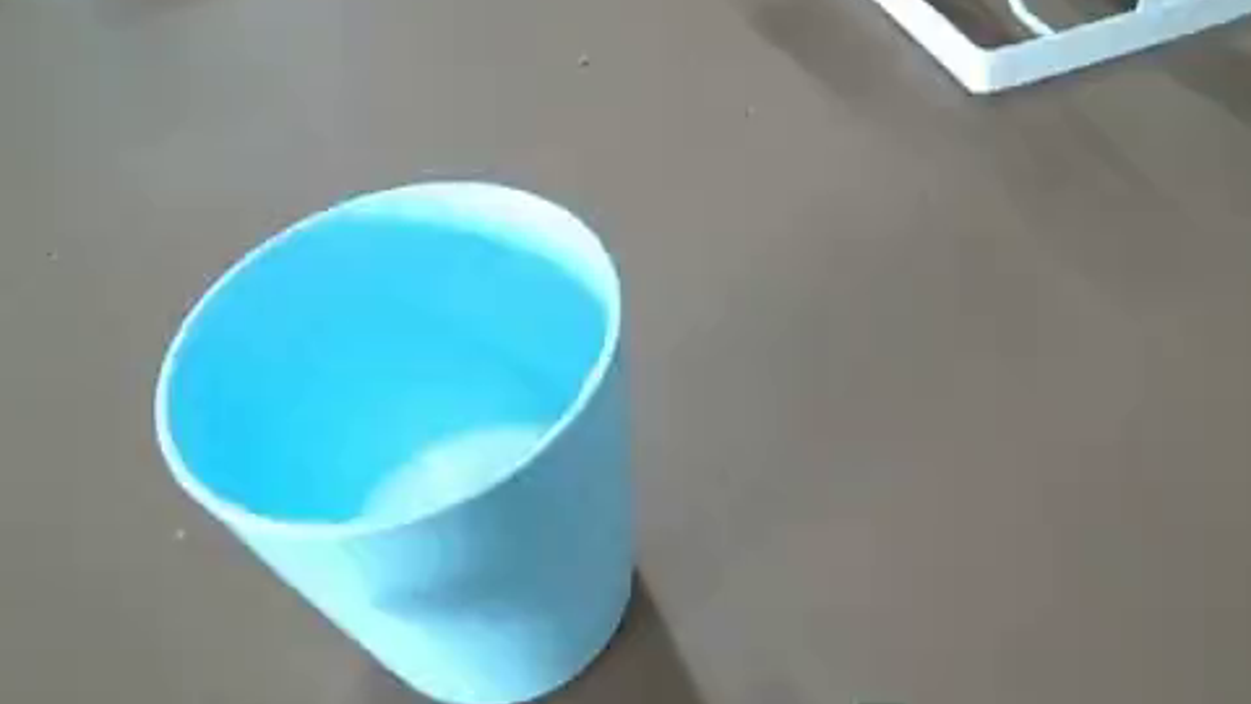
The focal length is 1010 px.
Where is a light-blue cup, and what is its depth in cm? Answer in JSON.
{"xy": [392, 395], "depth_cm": 21.2}
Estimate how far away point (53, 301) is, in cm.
32.1
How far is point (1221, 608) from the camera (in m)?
0.198
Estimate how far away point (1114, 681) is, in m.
0.191
